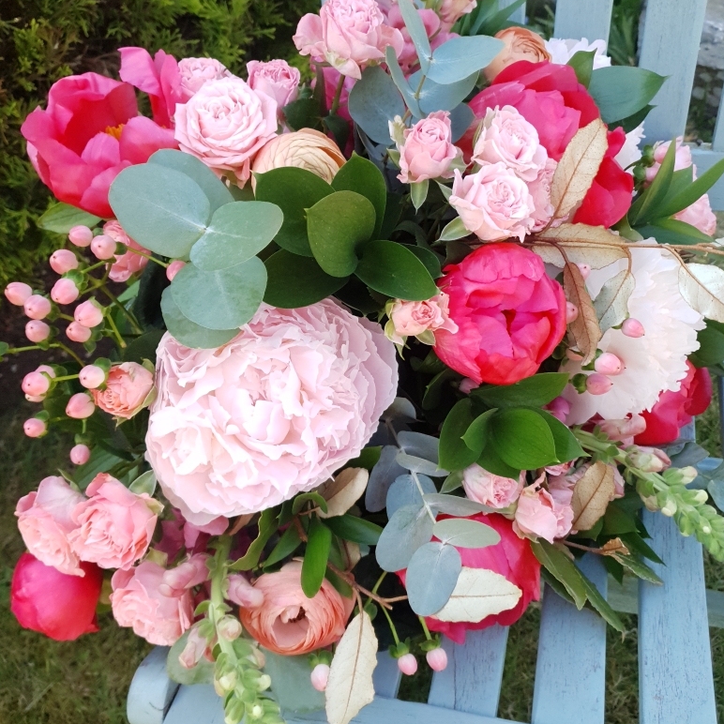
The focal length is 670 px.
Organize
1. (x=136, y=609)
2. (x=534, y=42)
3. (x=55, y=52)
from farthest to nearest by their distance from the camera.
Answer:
(x=55, y=52)
(x=534, y=42)
(x=136, y=609)

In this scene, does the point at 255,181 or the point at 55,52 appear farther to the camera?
the point at 55,52

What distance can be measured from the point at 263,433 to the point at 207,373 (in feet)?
0.20

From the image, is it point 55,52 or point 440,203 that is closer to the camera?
point 440,203

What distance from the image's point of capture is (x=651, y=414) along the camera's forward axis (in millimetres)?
699

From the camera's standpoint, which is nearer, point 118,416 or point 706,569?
point 118,416

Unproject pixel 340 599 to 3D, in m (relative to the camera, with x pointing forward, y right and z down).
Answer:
(0.62, -0.02, 0.22)

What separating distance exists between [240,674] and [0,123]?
1.16 metres

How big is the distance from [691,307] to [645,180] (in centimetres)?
25

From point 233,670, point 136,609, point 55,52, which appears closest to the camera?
point 233,670

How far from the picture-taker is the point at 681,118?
0.90 meters

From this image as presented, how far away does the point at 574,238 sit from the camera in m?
0.54

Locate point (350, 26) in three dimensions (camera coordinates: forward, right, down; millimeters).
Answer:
(543, -9, -270)

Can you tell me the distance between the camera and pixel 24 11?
1243mm

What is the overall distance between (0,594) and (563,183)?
152 cm

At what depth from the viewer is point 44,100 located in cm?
135

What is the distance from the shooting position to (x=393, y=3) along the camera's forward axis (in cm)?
64

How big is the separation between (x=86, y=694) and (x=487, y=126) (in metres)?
1.46

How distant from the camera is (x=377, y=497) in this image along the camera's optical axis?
0.64 m

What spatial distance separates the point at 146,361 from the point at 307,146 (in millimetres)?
214

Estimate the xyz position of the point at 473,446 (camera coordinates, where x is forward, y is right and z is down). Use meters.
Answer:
(0.56, 0.09, 0.07)

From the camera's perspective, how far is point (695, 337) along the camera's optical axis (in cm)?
61

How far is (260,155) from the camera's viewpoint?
1.78ft
